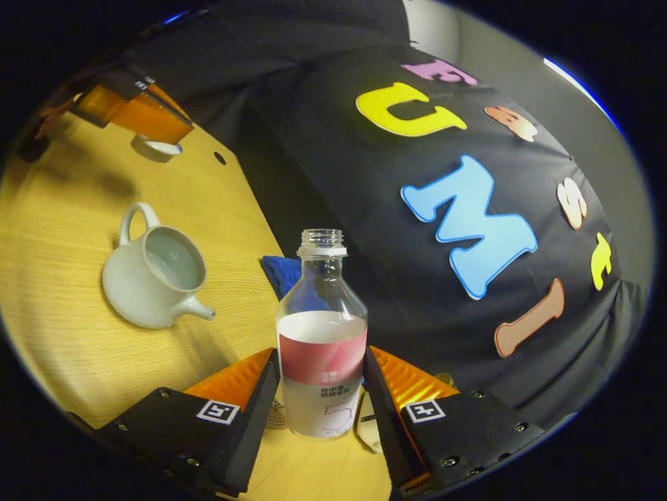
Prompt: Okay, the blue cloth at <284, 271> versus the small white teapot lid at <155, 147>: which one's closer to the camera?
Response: the small white teapot lid

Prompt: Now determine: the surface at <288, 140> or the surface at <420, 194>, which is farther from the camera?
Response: the surface at <288, 140>

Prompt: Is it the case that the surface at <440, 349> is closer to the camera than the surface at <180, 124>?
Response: no

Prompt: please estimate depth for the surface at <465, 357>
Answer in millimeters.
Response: 462mm

